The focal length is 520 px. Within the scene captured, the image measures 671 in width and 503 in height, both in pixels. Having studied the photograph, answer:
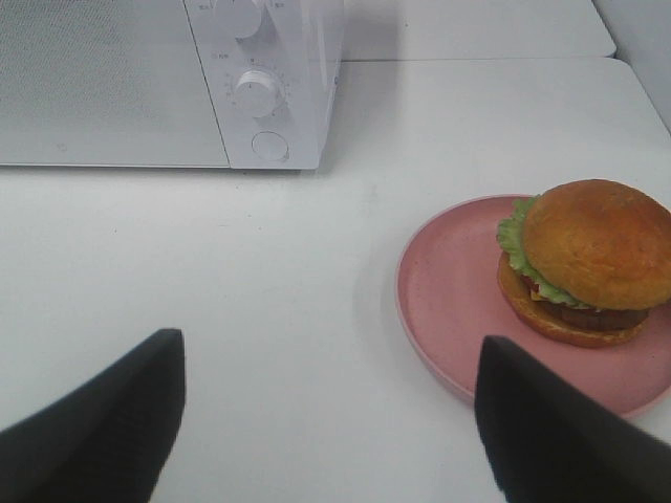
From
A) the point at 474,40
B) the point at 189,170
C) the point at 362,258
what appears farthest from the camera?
the point at 474,40

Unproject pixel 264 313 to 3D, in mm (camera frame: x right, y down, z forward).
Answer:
(-58, 66, 420)

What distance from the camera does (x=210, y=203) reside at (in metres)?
0.512

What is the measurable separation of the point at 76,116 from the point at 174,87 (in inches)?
4.07

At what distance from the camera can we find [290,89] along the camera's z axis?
0.451 m

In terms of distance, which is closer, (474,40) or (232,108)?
(232,108)

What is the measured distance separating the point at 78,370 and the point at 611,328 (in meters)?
0.383

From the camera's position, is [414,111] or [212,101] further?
[414,111]

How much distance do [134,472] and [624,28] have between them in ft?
2.367

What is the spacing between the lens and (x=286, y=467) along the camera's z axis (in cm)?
34.0

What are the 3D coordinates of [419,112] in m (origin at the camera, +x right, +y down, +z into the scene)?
(0.092, -0.132, 0.583)

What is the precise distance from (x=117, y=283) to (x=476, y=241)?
31.0cm

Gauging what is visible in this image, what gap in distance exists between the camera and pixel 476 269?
0.426 metres

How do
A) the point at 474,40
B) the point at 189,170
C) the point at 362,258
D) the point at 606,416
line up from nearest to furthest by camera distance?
the point at 606,416 < the point at 362,258 < the point at 189,170 < the point at 474,40

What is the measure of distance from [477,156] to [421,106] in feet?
0.337

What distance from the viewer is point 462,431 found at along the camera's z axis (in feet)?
1.130

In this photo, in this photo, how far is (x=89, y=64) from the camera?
0.446m

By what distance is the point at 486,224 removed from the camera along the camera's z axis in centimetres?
45.4

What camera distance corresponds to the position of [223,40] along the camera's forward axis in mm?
423

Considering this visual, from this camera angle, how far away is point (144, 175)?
0.546 metres

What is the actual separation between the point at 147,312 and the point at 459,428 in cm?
25.8

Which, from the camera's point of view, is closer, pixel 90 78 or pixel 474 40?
pixel 90 78

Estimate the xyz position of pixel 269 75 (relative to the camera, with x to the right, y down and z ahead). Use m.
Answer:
(-0.056, -0.131, 0.442)
